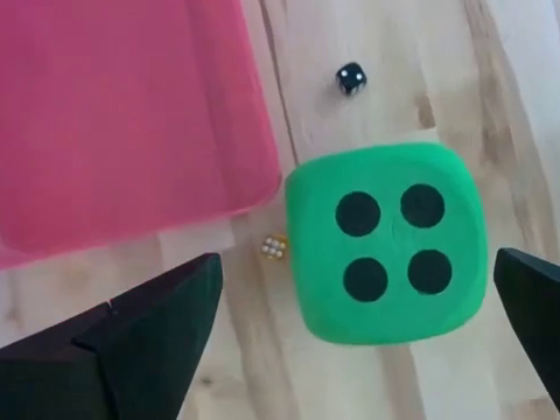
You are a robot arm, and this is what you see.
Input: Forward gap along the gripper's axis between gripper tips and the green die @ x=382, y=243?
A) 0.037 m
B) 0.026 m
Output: A
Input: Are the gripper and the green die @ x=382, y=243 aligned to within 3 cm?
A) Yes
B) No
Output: A
